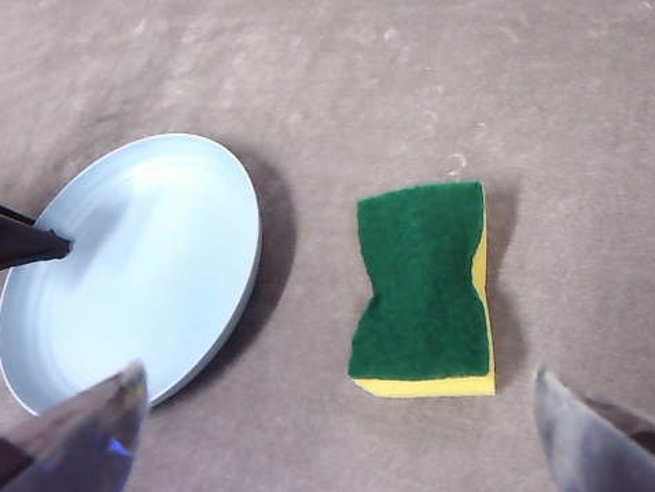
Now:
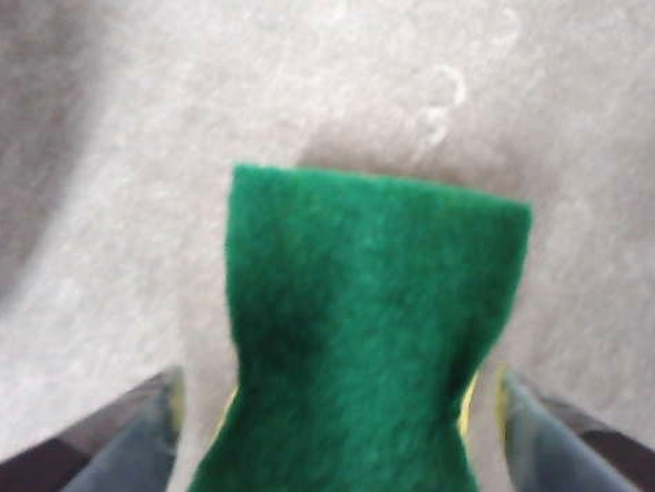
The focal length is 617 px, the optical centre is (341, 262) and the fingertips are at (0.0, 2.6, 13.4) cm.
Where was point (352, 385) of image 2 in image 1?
[419, 277]
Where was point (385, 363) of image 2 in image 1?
[429, 257]
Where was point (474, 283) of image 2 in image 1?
[461, 218]
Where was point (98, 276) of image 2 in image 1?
[311, 282]
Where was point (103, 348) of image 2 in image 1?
[317, 310]
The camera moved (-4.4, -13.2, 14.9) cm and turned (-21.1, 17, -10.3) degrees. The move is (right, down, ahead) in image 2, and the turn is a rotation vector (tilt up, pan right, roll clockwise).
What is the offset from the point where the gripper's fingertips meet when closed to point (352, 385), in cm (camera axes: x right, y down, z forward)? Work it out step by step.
In image 1: (419, 277)
Lens distortion: small
Corrected for the turn = (419, 277) rotated by (21.1, -17, 10.3) degrees = (250, 37)
Disparity in y = 37 - 385 = -348 px
Pixels from centre = 37 - 262 = -225 px
Depth = (focal length * move down - pixels from centre * move ahead) / disparity = (617 * (-13.2) - (-225) * 14.9) / (-348) = (-8144.4 - (-3352.5)) / (-348) = -4791.9 / (-348) = 13.8 cm
Right of the camera = (x - centre x) * depth / focal length = (352 - 341) * 13.8 / 617 = 0.2 cm
Down from the camera = (y - centre y) * depth / focal length = (385 - 262) * 13.8 / 617 = 2.8 cm
From the fingertips = (right, down, depth) - fingertips = (0.2, 2.8, 13.8) - (0.0, 2.6, 13.4) = (0.2, 0.2, 0.4) cm
If I closed now, would that point be between the fingertips? yes
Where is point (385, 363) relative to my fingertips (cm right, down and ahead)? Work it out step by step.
In image 1: (429, 257)
Lens distortion: small
Corrected for the turn = (429, 257) rotated by (21.1, -17, 10.3) degrees = (264, 18)
Disparity in y = 18 - 363 = -345 px
Pixels from centre = 18 - 262 = -244 px
Depth = (focal length * move down - pixels from centre * move ahead) / disparity = (617 * (-13.2) - (-244) * 14.9) / (-345) = (-8144.4 - (-3635.6)) / (-345) = -4508.8 / (-345) = 13.1 cm
Right of the camera = (x - centre x) * depth / focal length = (385 - 341) * 13.1 / 617 = 0.9 cm
Down from the camera = (y - centre y) * depth / focal length = (363 - 262) * 13.1 / 617 = 2.1 cm
From the fingertips = (right, down, depth) - fingertips = (0.9, 2.1, 13.1) - (0.0, 2.6, 13.4) = (0.9, -0.5, -0.3) cm
If I closed now, would that point be between the fingertips? yes
